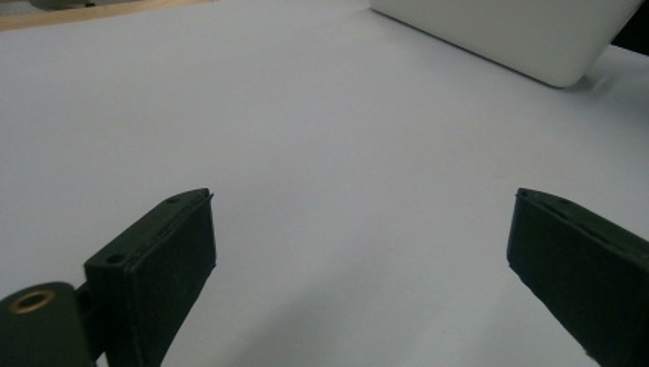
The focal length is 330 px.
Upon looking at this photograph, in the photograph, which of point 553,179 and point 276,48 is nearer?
point 553,179

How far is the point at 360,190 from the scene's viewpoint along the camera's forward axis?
201 millimetres

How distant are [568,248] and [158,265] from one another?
90mm

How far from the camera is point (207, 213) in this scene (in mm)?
88

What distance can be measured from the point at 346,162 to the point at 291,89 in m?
0.096

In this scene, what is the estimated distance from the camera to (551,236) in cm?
8.2

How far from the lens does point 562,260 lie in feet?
0.259

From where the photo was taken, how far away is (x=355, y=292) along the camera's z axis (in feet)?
0.503

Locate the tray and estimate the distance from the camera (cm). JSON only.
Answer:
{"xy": [522, 37], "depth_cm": 32.5}

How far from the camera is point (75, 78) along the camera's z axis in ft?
0.821

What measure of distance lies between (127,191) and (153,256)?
0.449 feet

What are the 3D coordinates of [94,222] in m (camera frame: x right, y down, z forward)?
(-0.114, 0.019, 0.163)

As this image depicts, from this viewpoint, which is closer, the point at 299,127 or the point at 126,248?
the point at 126,248

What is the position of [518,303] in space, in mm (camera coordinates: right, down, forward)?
(93, 58, 158)

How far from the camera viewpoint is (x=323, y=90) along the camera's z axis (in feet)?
0.910

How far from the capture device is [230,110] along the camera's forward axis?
0.242 meters

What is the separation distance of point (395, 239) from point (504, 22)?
282mm

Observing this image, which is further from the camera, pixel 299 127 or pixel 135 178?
pixel 299 127
